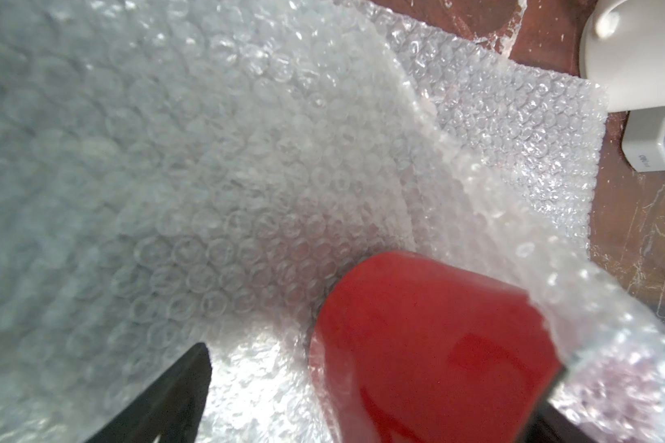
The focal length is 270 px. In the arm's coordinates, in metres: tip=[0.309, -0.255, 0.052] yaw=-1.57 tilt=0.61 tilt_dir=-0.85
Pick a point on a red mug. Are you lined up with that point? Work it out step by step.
Red mug: at (432, 343)
Spot straight below the gripper: (301, 310)
Gap right in the picture ≈ 0.018 m
Gap up in the picture ≈ 0.012 m, after correcting for the viewing angle (in raw pixels, the point is below the landing spot)
Picture right, in the arm's axes = (cos(yaw), sin(yaw)) = (cos(-1.57), sin(-1.57)) = (0.001, -1.000)
Picture up, in the arm's axes = (-sin(yaw), cos(yaw)) = (1.000, 0.001)
Move = gap right × picture right + gap up × picture up = 0.018 × (0.001, -1.000) + 0.012 × (1.000, 0.001) = (0.012, -0.018) m
New position = tip + move = (0.309, -0.255) + (0.012, -0.018) = (0.321, -0.273) m
Length of the move = √(0.012² + (-0.018)²) = 0.022 m
Lined up (within 0.02 m)? 0.022 ≥ 0.02, so no
